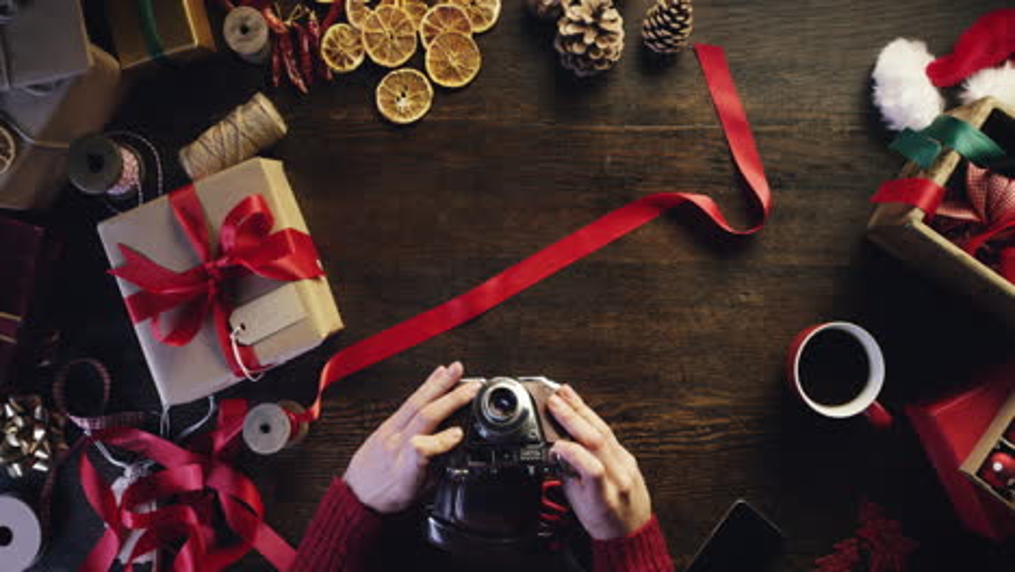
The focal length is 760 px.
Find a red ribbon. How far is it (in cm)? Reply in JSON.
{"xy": [573, 241], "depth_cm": 78.7}
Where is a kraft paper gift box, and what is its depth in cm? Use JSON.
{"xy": [248, 291], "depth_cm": 71.0}
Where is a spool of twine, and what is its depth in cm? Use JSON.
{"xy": [235, 137], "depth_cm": 74.1}
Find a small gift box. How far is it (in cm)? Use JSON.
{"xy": [220, 280], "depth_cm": 69.9}
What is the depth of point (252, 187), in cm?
70.9
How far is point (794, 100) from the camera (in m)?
0.80
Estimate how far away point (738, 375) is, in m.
0.79
